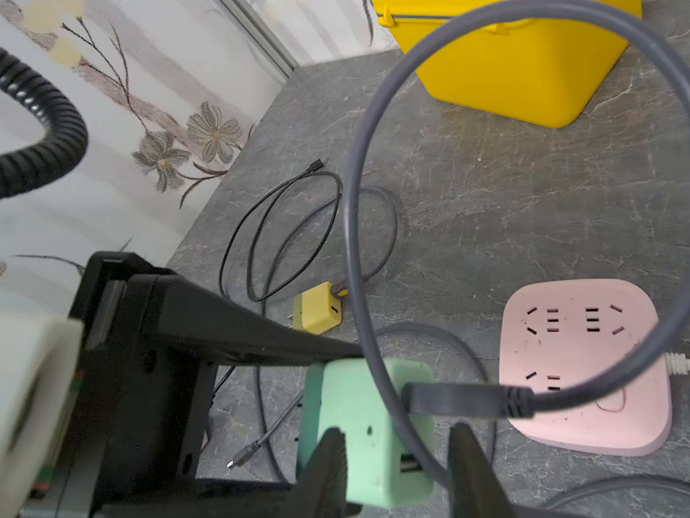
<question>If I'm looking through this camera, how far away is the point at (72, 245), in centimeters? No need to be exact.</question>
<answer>The point at (72, 245) sits about 70 cm away.</answer>
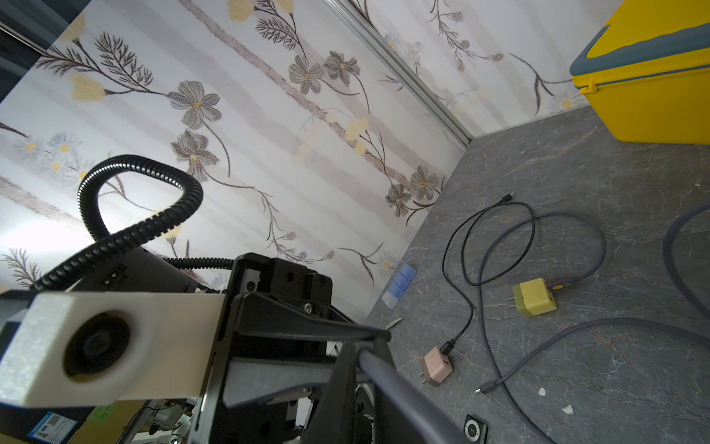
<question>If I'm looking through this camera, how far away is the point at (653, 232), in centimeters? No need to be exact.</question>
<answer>The point at (653, 232) sits about 31 cm away.</answer>
